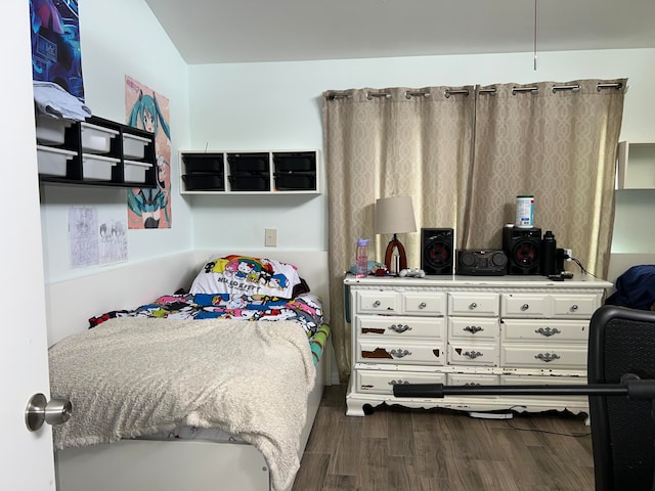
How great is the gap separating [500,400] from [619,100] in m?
1.98

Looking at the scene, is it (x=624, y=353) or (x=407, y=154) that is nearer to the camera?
(x=624, y=353)

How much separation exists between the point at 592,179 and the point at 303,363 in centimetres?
223

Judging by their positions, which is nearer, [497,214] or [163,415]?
[163,415]

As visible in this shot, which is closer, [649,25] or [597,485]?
[597,485]

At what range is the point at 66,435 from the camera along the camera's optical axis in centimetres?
150

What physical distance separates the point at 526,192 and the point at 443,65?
100 cm

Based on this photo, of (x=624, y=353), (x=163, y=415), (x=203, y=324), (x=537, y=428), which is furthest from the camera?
(x=537, y=428)

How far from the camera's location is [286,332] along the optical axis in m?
2.05

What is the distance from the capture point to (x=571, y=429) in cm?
249

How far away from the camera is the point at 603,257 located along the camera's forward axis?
2.90m

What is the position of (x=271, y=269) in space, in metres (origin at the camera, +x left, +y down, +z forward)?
(0.37, 0.16, 2.95)

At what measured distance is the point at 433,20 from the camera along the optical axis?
8.72ft

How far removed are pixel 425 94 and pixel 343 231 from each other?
1.05 meters

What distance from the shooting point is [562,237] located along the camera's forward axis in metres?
2.93

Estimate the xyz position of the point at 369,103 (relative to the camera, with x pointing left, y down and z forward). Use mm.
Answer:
(-284, -949, 3014)

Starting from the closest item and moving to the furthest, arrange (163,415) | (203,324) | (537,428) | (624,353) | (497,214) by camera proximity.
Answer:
(624,353), (163,415), (203,324), (537,428), (497,214)

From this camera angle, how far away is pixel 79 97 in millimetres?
1811

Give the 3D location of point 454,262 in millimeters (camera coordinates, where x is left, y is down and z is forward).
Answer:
(-848, 112, 2996)

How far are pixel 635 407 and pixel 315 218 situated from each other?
246 centimetres

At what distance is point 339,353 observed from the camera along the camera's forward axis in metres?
3.16

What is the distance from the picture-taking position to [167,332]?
1.98 metres

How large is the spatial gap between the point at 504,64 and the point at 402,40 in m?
0.70
